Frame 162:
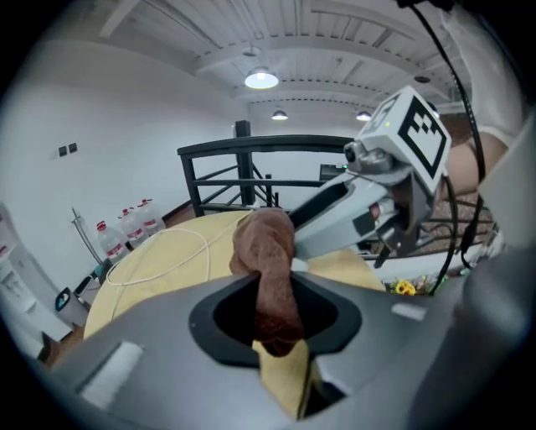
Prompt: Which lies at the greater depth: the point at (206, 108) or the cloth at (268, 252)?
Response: point at (206, 108)

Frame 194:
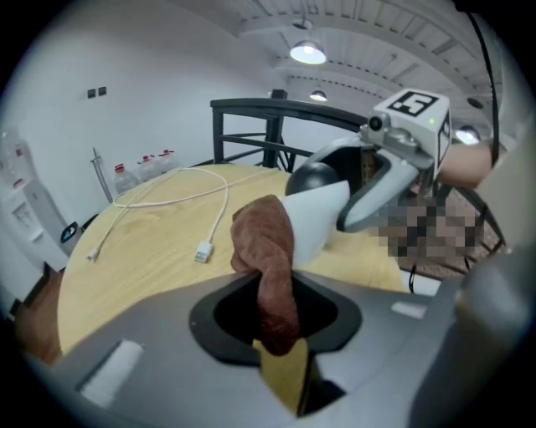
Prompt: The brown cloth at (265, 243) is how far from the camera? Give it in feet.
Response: 0.3

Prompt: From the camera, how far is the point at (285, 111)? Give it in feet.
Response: 1.6

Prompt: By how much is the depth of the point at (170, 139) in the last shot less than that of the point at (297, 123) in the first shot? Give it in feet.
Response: 10.5

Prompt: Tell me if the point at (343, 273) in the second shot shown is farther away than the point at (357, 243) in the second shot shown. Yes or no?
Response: no

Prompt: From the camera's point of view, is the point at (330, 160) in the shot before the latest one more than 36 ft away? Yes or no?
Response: no

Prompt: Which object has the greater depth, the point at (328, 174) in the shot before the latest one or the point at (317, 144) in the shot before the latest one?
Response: point at (328, 174) in the shot before the latest one

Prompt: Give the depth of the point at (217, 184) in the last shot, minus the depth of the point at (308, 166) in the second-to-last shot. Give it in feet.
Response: -15.4

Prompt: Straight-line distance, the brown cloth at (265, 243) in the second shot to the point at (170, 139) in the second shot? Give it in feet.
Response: 6.6

